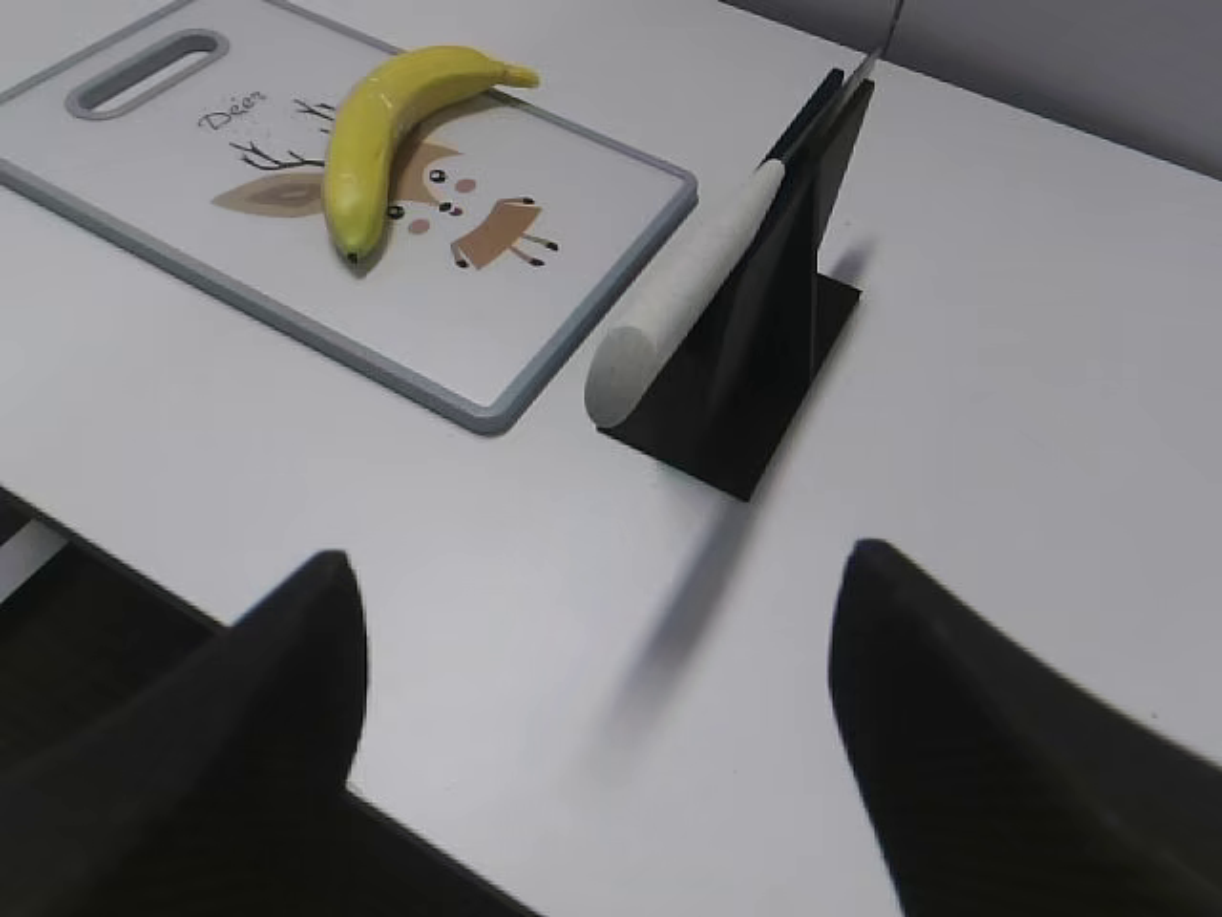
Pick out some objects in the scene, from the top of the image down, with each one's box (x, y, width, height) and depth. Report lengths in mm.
white cutting board: [0, 0, 695, 434], 514 mm
yellow banana: [323, 46, 215, 220], 503 mm
black metal stand: [603, 82, 270, 419], 431 mm
white cylindrical roll: [584, 159, 201, 269], 281 mm

